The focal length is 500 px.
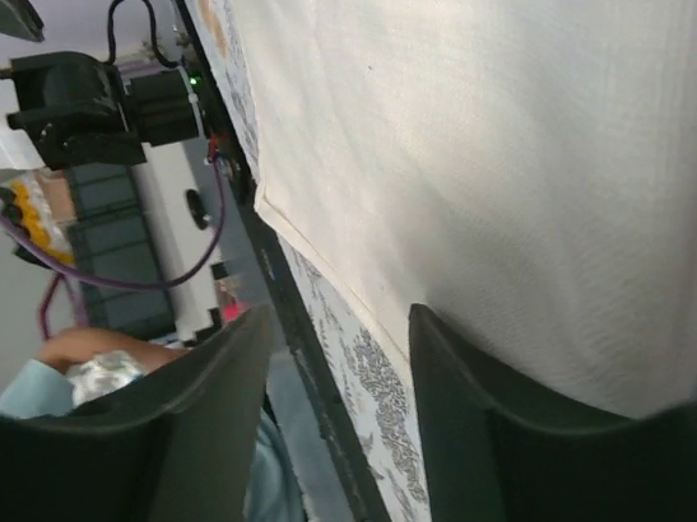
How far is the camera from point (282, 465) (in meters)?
1.048

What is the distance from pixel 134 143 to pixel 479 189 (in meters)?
0.366

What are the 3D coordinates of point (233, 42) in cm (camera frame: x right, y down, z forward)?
(-7.0, -13.3, 30.1)

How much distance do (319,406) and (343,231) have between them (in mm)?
230

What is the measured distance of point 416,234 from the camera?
15.1 cm

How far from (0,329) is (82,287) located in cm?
46.4

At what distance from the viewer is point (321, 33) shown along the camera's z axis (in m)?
0.166

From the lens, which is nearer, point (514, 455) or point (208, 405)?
point (514, 455)

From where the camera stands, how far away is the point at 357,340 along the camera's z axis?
24.9 centimetres

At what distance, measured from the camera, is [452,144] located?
11.9 centimetres

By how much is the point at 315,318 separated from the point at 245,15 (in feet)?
0.582

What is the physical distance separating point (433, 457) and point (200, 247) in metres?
2.458

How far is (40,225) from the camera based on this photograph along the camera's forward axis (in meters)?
2.446

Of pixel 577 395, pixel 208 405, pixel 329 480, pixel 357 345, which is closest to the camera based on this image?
pixel 208 405

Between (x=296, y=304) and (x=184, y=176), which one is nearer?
(x=296, y=304)

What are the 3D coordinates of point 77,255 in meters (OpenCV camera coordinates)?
(-1.286, -0.027, 2.343)

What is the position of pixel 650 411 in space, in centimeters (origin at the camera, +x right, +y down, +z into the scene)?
(5.4, 2.7, 9.0)

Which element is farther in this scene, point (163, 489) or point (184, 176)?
point (184, 176)

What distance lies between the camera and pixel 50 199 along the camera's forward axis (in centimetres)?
239.7

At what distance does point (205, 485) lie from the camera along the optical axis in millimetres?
83

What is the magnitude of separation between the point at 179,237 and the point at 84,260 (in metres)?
0.442

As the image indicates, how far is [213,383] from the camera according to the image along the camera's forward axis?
0.087 meters

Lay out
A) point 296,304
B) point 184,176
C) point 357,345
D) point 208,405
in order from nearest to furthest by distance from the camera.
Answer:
point 208,405 < point 357,345 < point 296,304 < point 184,176
